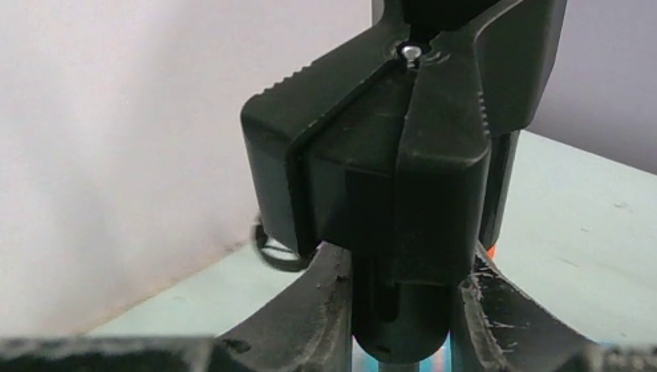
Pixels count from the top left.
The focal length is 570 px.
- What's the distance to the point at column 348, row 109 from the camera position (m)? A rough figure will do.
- Its depth is about 0.09 m.
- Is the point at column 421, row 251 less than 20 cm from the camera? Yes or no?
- Yes
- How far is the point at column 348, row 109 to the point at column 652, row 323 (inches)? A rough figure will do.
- Straight line: 22 in.
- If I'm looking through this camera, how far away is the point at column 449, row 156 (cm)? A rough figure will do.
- Somewhere near 8 cm.
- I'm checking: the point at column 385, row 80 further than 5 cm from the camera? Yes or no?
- Yes
